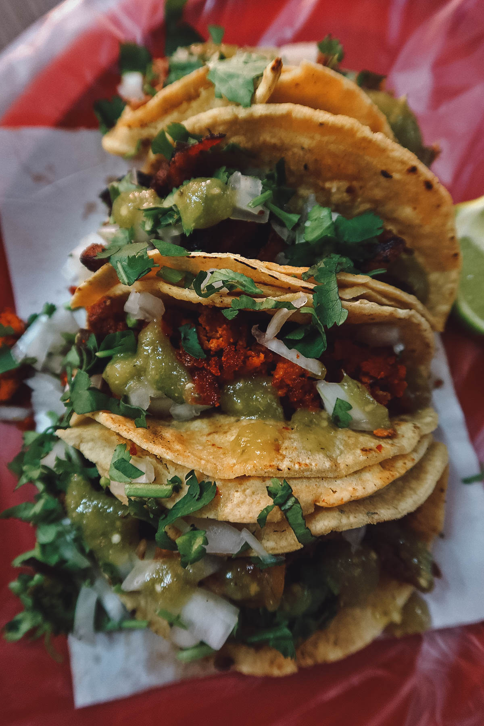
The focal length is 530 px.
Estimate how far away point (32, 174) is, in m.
0.22
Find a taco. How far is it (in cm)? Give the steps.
Location: (265, 583)
Edge pixels: (108, 574), (430, 571)
Size in the image = sqrt((430 - 108)**2 + (574 - 571)**2) = 322 px
True size ~ 11.0 cm
Depth = focal length * true size / size in the image = 530 * 11.0 / 322 = 18.1 cm
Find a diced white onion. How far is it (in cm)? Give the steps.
Location: (288, 353)
Edge pixels: (252, 332), (323, 372)
Size in the image = sqrt((323 - 252)**2 + (372 - 332)**2) = 81 px
True size ~ 2.4 cm
Depth = focal length * true size / size in the image = 530 * 2.4 / 81 = 15.7 cm
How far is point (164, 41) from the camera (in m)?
0.23
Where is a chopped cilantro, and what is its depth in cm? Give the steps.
Location: (185, 506)
Edge pixels: (156, 541), (206, 481)
Size in the image = sqrt((206 - 156)**2 + (541 - 481)**2) = 78 px
True size ~ 2.2 cm
Depth = focal length * true size / size in the image = 530 * 2.2 / 78 = 14.9 cm
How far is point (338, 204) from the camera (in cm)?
17.0
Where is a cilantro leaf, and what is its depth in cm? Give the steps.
Location: (254, 305)
Edge pixels: (222, 310), (292, 303)
Size in the image = sqrt((292 - 222)**2 + (310 - 303)**2) = 70 px
True size ~ 1.9 cm
Depth = focal length * true size / size in the image = 530 * 1.9 / 70 = 14.4 cm
